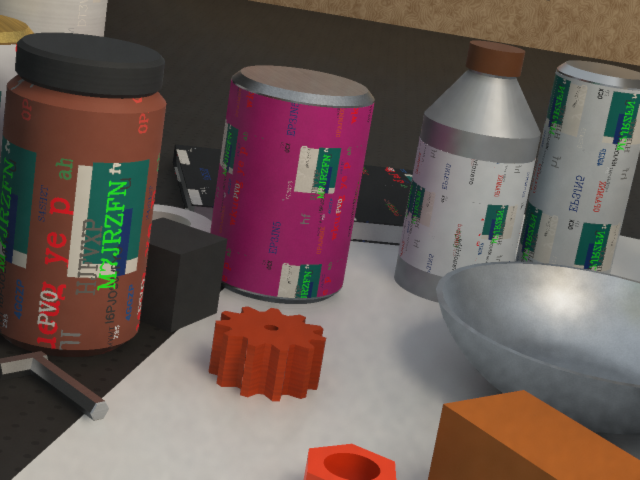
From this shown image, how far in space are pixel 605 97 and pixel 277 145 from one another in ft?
0.582

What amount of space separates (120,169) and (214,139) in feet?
1.462

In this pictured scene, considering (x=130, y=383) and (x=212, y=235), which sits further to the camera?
(x=212, y=235)

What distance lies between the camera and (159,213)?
715 millimetres

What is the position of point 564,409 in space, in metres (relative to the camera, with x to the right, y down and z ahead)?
(0.103, 0.071, 0.540)

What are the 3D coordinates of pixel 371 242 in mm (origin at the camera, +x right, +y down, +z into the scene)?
(31, 2, 783)

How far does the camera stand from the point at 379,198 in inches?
32.81

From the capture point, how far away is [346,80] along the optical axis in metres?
0.675

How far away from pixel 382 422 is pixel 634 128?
0.789 feet

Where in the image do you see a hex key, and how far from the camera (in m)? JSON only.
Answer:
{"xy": [54, 382], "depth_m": 0.518}

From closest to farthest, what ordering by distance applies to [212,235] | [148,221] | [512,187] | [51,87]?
[51,87] < [148,221] < [212,235] < [512,187]

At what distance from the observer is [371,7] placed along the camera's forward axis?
1.762 metres

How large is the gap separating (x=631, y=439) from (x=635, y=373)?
0.224 ft

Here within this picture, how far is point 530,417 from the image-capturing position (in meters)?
0.467

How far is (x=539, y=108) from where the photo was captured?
1322mm

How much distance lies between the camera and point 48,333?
0.546 meters

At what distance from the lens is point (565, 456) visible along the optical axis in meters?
0.441

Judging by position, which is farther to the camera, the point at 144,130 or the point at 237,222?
the point at 237,222

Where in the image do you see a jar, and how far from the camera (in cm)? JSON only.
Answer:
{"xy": [77, 191], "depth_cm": 52.8}
